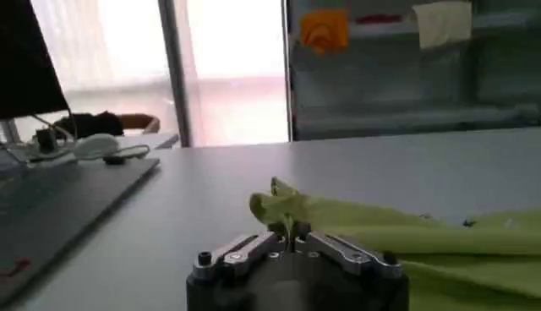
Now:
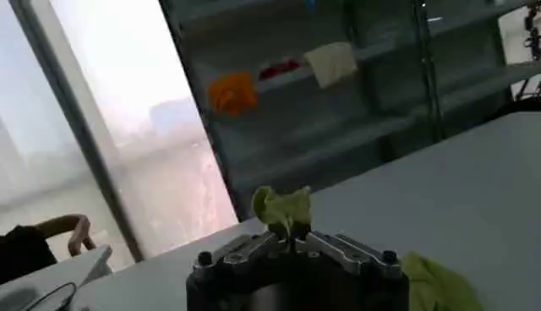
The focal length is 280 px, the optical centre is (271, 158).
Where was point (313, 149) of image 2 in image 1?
[388, 114]
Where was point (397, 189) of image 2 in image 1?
[488, 148]
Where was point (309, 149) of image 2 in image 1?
[384, 113]
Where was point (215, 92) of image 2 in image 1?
[308, 24]
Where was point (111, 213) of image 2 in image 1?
[177, 125]
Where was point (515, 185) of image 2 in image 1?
out of view
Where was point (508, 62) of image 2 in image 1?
out of view
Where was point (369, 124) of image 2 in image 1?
[459, 107]
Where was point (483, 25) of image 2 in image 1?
out of view
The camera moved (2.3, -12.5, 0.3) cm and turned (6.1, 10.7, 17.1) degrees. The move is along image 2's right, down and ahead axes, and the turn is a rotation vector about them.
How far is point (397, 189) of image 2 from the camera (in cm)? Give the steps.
In image 1: (488, 148)
Lens distortion: small
Corrected for the turn = (488, 148) rotated by (-6.1, -10.7, -17.1) degrees = (407, 128)
Disparity in y = 128 - 189 = -61 px
Pixels from centre = 128 - 158 = -30 px
Depth = (focal length * move down - pixels from centre * move ahead) / disparity = (280 * (-12.5) - (-30) * 0.3) / (-61) = (-3500 - (-9)) / (-61) = -3491 / (-61) = 57.2 cm
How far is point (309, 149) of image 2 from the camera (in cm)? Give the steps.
In image 1: (384, 113)
Lens distortion: small
Corrected for the turn = (384, 113) rotated by (-6.1, -10.7, -17.1) degrees = (314, 123)
Disparity in y = 123 - 149 = -26 px
Pixels from centre = 123 - 158 = -35 px
Depth = (focal length * move down - pixels from centre * move ahead) / disparity = (280 * (-12.5) - (-35) * 0.3) / (-26) = (-3500 - (-10.5)) / (-26) = -3489.5 / (-26) = 134.2 cm
